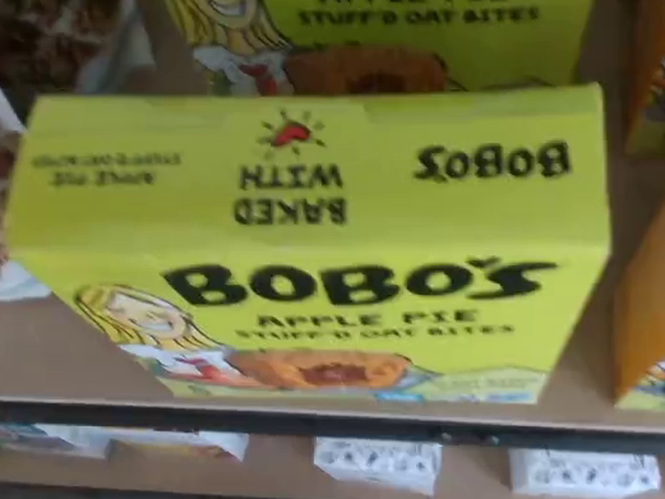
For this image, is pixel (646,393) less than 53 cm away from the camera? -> yes
